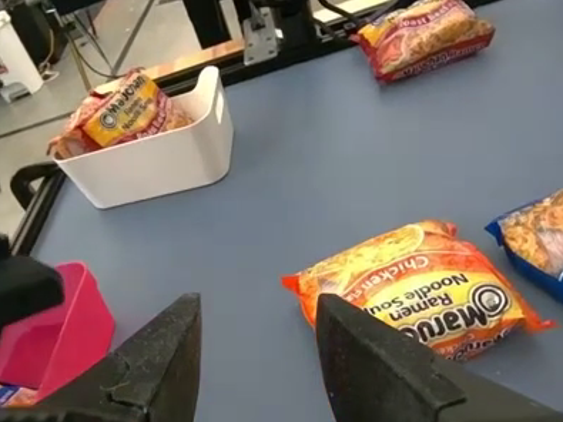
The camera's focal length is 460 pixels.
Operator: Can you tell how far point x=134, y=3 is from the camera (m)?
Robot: Approx. 4.560m.
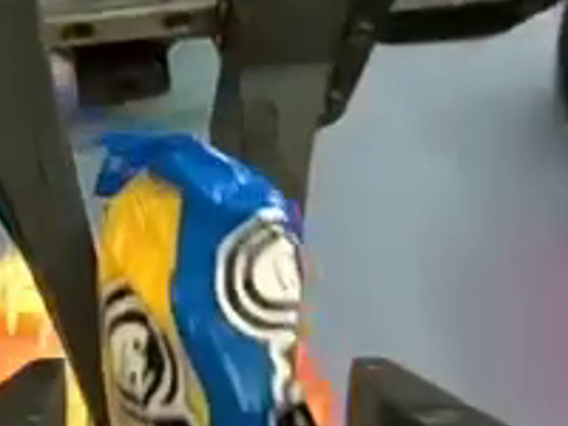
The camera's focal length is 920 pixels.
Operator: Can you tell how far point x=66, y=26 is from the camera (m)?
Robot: Approx. 0.177m.
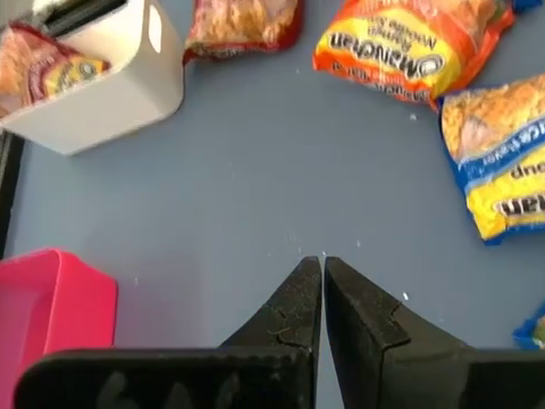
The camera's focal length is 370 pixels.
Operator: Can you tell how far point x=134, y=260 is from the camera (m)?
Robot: Approx. 0.349m.
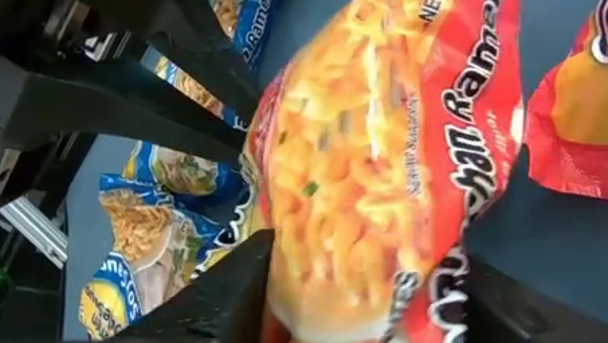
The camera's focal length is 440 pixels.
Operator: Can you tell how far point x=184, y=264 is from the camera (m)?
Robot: Approx. 0.190m.
